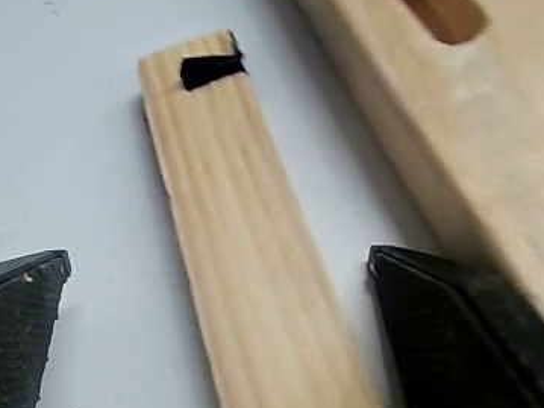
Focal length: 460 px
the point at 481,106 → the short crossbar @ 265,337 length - 5.9 centimeters.
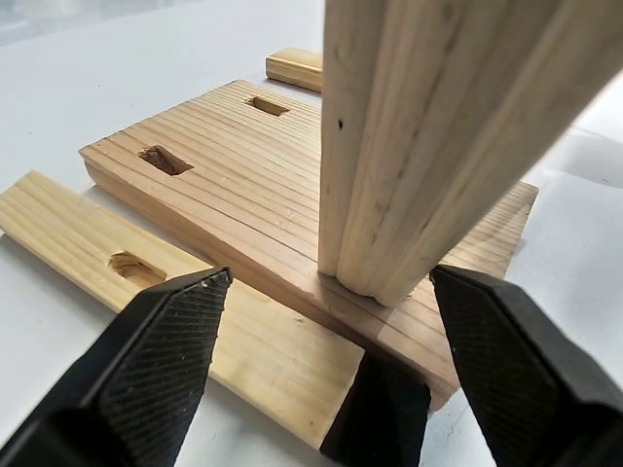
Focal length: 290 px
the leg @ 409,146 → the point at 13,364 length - 17.0 centimeters.
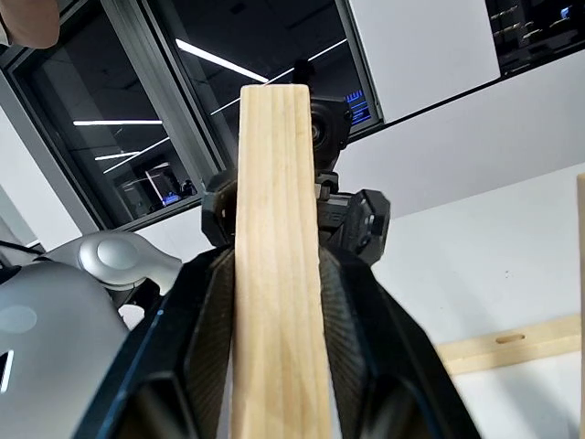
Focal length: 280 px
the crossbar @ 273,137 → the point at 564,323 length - 42.8 centimeters.
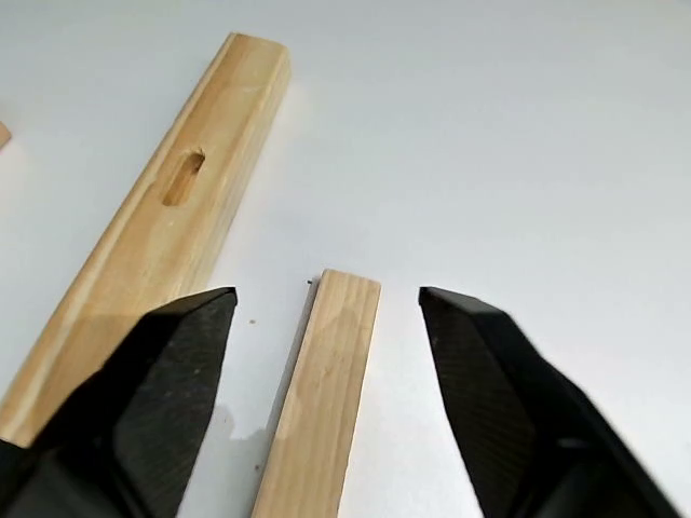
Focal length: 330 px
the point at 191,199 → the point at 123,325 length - 5.3 centimeters.
